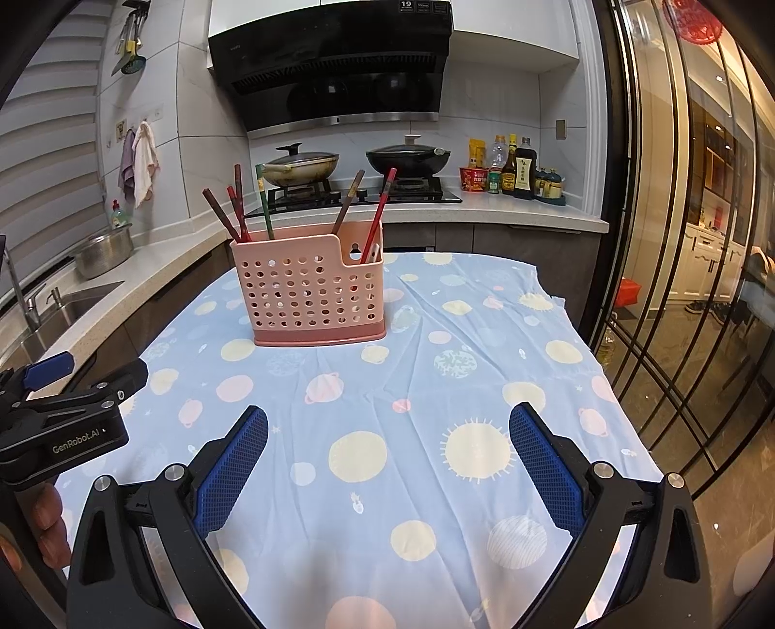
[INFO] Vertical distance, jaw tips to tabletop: 13.1 cm
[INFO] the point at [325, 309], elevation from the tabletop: 4.6 cm
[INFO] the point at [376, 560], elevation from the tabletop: 0.0 cm
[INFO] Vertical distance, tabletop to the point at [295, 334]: 1.5 cm
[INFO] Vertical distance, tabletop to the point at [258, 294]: 7.5 cm
